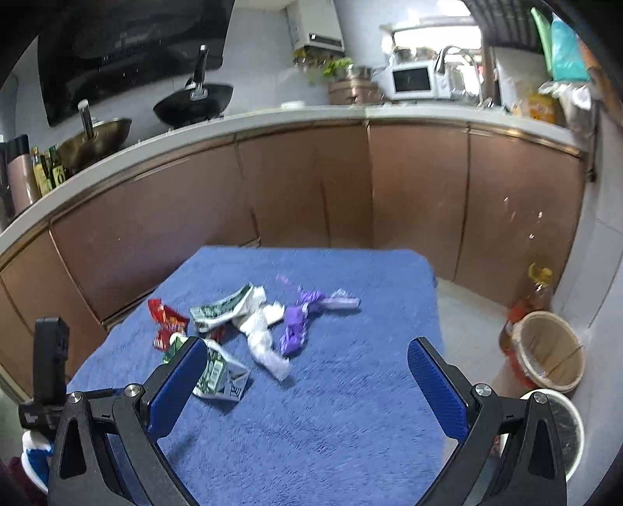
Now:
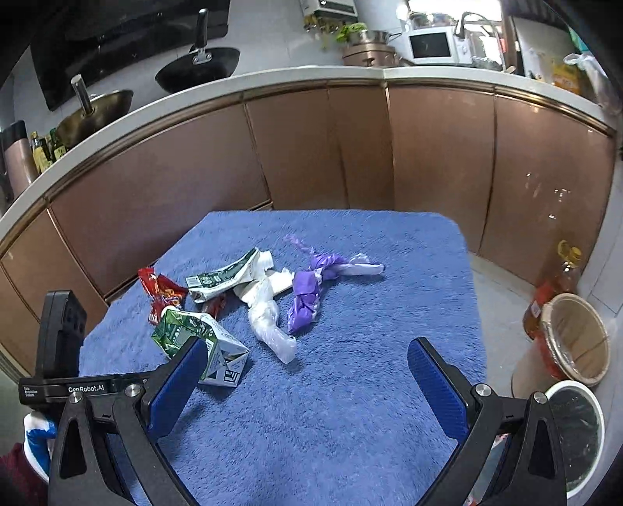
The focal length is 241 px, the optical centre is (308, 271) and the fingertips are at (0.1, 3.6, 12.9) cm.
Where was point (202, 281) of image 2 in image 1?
[205, 313]
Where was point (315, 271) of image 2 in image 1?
[302, 305]
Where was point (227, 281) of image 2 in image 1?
[227, 312]
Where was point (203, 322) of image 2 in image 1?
[210, 347]
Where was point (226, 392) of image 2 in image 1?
[231, 405]
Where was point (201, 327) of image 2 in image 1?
[208, 352]
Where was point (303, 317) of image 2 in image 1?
[294, 343]
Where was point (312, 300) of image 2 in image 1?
[300, 329]
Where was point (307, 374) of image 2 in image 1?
[298, 388]
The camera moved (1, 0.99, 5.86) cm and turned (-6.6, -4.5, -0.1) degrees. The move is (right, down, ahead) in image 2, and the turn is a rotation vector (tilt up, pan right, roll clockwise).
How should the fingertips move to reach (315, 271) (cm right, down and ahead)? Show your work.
Same point in image 1: (302, 305)
Lens distortion: small
Without the rotation = (302, 305) rotated by (6.6, 4.5, 0.1) degrees = (321, 277)
Disparity in x = 321 - 315 = 6 px, too small to triangulate
Depth by eye ≈ 28.6 cm
Right of the camera = (x - centre x) × depth / focal length = (315 - 308) × 28.6 / 241 = 0.8 cm
Down from the camera = (y - centre y) × depth / focal length = (271 - 271) × 28.6 / 241 = 0.0 cm
From the fingertips = (right, down, depth) - fingertips = (0.8, 0.0, 28.6) - (0.1, 3.6, 12.9) = (0.7, -3.6, 15.7) cm
Between the fingers? no
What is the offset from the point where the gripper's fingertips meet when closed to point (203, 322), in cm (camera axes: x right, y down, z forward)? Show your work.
Same point in image 1: (210, 347)
Lens distortion: too large to triangulate
Depth by eye ≈ 23.3 cm
Right of the camera ≈ -11.0 cm
Down from the camera ≈ 5.4 cm
From the fingertips = (right, down, depth) - fingertips = (-11.0, 5.4, 23.3) - (0.1, 3.6, 12.9) = (-11.1, 1.8, 10.4) cm
Between the fingers? no
